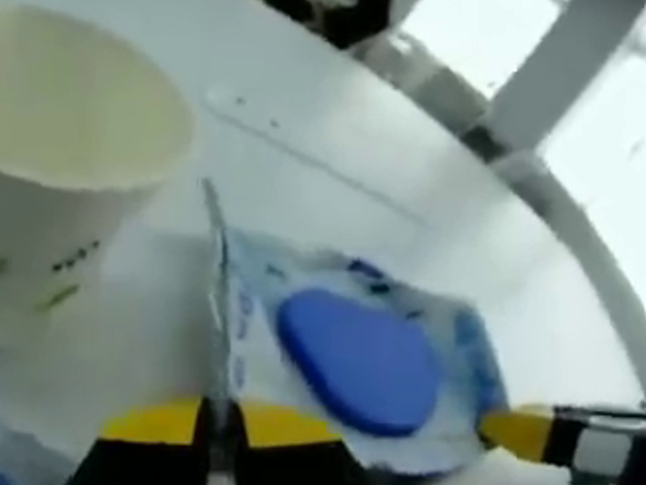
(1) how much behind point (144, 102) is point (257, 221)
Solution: 0.138 m
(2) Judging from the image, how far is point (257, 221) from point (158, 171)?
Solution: 0.151 m
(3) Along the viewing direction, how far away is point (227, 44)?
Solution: 0.405 m
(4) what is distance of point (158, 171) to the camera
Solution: 0.073 m
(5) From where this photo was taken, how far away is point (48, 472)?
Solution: 0.082 m
